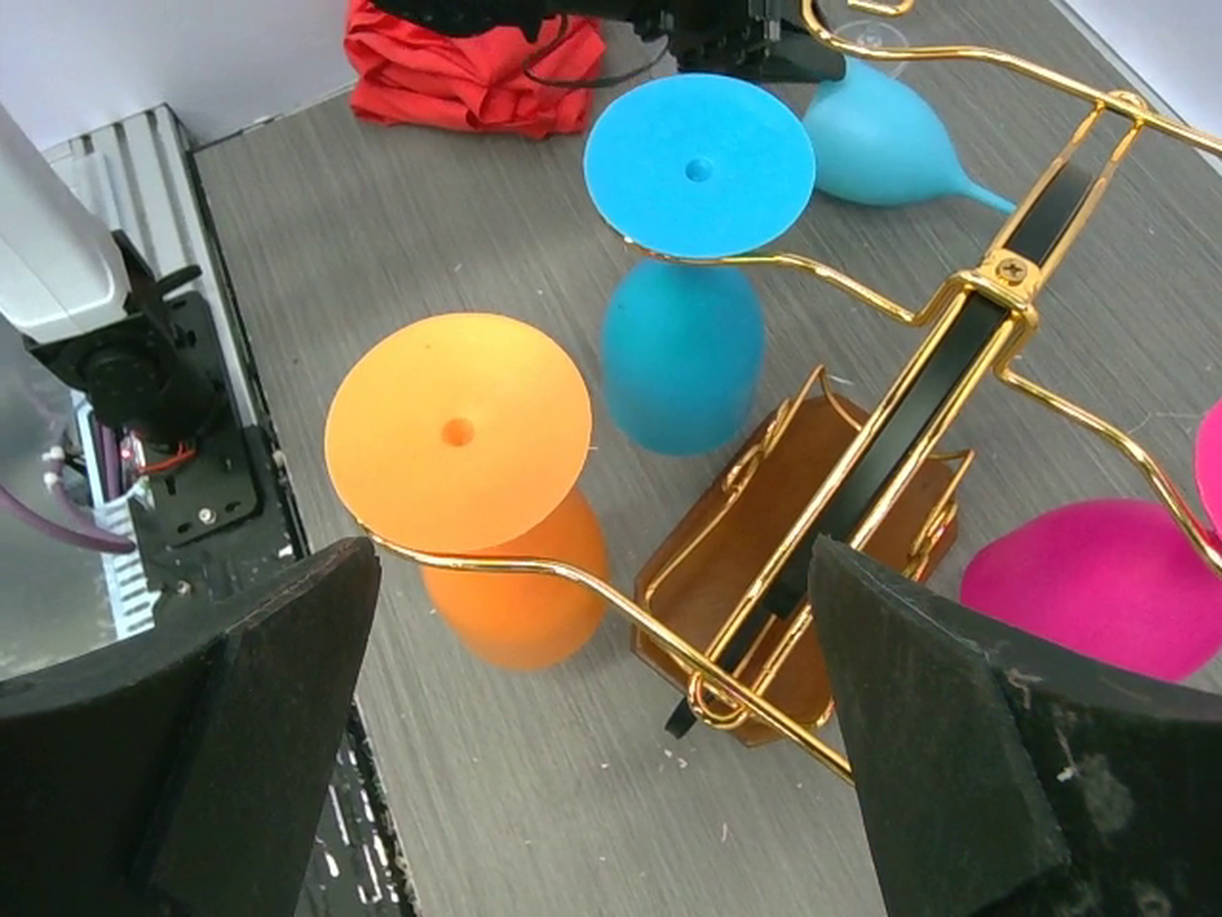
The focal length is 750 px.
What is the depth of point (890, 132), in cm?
48.8
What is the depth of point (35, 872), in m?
0.065
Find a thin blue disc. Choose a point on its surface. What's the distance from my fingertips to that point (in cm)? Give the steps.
Where the fingertips would meet: pixel (589, 557), depth ~ 14.9 cm
Thin blue disc: pixel (697, 157), depth ~ 24.9 cm
Ahead = object depth - fingertip depth = 24.9 - 14.9 = 10.0 cm
Right of the fingertips ~ 3.4 cm
Down from the fingertips ~ -12.1 cm
Distance = sqrt(ahead**2 + right**2 + down**2) = sqrt(10.0**2 + 3.4**2 + (-12.1)**2) = 16.1 cm
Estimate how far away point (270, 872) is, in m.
0.103
